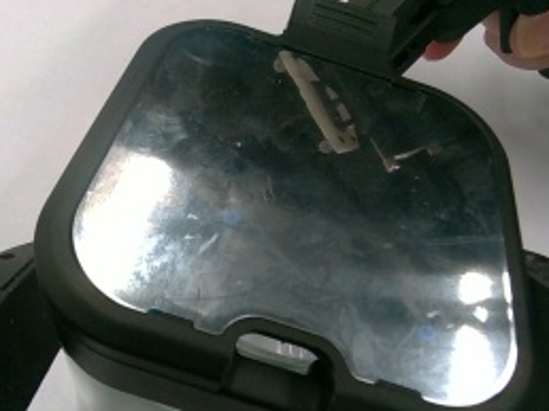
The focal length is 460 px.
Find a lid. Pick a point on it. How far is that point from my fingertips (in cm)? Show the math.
Where the fingertips would meet: at (257, 282), depth: about 11.2 cm
Lid: at (298, 199), depth: about 7.5 cm
Forward = object depth - fingertip depth = 7.5 - 11.2 = -3.7 cm
Right of the fingertips: about 0.3 cm
Down from the fingertips: about -1.6 cm
Total distance = sqrt(forward^2 + right^2 + down^2) = sqrt((-3.7)^2 + 0.3^2 + (-1.6)^2) = 4.0 cm
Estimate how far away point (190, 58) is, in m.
0.088
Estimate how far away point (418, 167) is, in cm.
8.2
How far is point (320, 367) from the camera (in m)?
0.062
